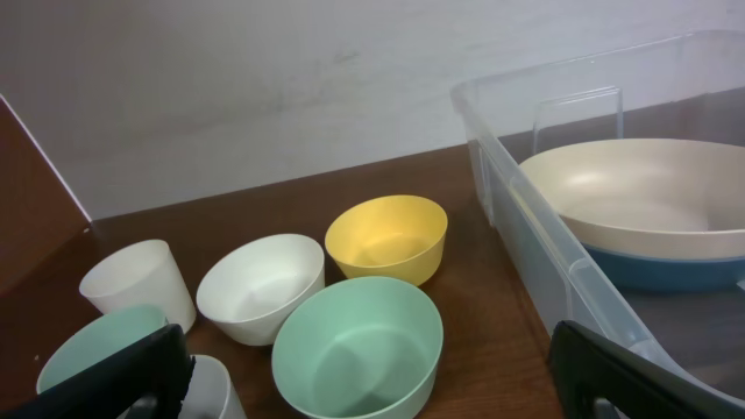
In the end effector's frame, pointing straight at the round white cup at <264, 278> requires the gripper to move down.
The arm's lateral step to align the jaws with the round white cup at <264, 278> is 11.3 cm to the left.
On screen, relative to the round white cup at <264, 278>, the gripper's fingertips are lower.
